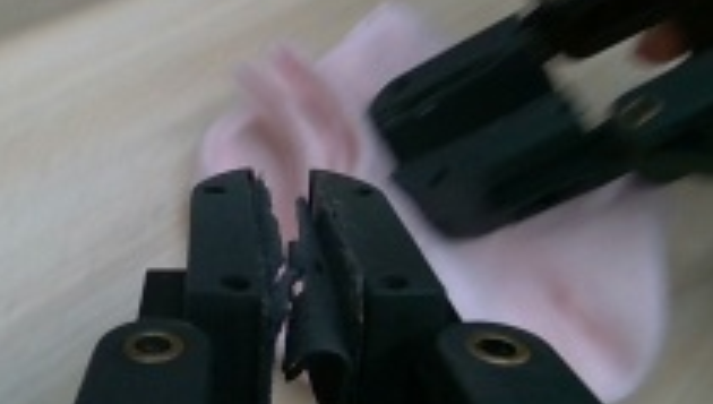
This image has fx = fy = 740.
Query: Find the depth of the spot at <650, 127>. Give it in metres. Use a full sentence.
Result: From the viewpoint of this photo, the spot at <650, 127> is 0.138 m away.
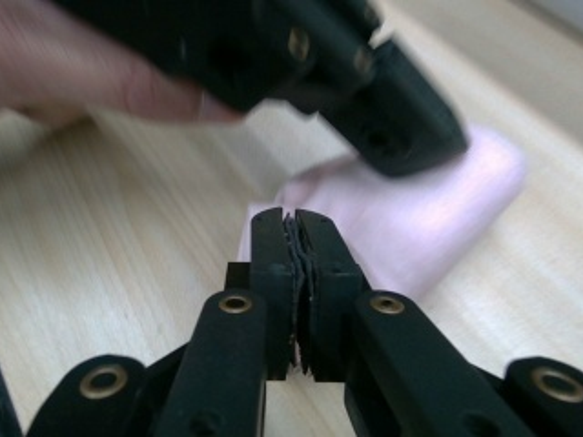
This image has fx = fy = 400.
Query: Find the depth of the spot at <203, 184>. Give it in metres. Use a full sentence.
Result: From the viewpoint of this photo, the spot at <203, 184> is 0.151 m away.
